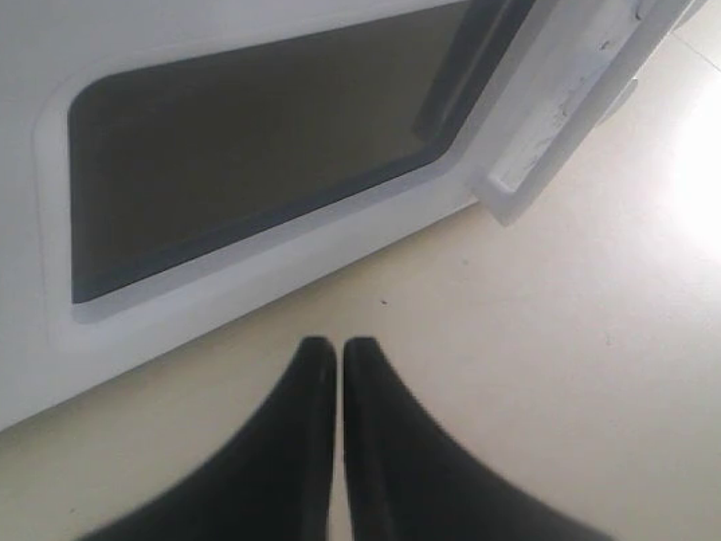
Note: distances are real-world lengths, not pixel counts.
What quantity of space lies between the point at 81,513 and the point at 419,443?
0.817 feet

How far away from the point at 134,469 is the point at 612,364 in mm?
277

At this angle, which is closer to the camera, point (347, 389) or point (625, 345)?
point (347, 389)

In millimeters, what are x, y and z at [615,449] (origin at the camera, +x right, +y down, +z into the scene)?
(139, 97, 372)

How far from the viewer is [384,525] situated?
0.061m

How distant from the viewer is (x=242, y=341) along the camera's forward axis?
1.143 ft

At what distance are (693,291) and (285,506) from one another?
47.0 cm

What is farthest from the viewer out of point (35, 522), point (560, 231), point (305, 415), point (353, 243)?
point (560, 231)

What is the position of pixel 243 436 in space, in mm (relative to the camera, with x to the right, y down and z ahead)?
(-14, 20, 81)

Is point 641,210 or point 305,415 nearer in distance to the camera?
point 305,415

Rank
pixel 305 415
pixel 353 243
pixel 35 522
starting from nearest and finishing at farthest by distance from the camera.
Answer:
pixel 305 415, pixel 35 522, pixel 353 243

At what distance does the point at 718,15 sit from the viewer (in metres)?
0.795

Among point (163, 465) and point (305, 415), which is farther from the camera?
point (163, 465)

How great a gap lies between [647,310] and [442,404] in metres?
0.176

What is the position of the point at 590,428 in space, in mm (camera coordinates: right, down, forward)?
(126, 87, 375)

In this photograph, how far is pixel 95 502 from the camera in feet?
0.932

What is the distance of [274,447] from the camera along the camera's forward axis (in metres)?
0.078

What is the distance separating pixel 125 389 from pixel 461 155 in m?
0.218

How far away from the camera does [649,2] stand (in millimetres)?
296

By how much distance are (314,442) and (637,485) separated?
1.091ft

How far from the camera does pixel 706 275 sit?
484 mm

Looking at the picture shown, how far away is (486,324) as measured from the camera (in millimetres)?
400

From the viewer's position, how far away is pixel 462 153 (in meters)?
0.377
